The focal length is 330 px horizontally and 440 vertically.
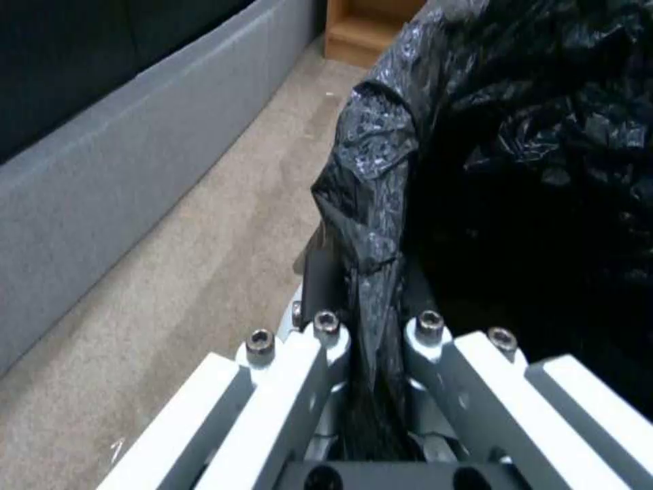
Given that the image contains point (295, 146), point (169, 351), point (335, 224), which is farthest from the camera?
point (295, 146)

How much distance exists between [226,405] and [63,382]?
1.579ft

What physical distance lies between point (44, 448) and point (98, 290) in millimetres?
177

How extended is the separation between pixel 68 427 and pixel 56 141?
263 millimetres

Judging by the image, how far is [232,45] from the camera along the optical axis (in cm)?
67.7

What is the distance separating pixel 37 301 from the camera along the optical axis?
427 millimetres

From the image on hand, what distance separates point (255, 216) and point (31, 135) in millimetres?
329

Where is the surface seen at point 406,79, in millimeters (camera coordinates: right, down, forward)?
(29, -45, 120)

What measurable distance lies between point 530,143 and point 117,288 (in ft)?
1.822

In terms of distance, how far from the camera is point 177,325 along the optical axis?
19.17 inches

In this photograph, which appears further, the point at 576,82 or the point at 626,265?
the point at 626,265

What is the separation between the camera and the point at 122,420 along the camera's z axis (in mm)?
406

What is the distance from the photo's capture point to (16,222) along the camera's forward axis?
382mm

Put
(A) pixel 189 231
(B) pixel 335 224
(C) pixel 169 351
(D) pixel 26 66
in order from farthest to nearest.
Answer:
(A) pixel 189 231 → (C) pixel 169 351 → (D) pixel 26 66 → (B) pixel 335 224

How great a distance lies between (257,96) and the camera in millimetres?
814

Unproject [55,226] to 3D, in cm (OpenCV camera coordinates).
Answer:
(-35.0, -1.8, 42.4)

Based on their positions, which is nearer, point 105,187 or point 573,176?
point 573,176

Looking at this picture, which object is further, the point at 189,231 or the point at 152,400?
the point at 189,231

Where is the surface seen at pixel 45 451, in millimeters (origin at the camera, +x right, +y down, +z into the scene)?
(-325, 178, 380)

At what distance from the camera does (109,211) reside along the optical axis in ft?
1.622

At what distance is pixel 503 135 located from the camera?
172mm

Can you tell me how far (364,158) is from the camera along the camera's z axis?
4.36 inches

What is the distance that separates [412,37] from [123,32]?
0.502 meters
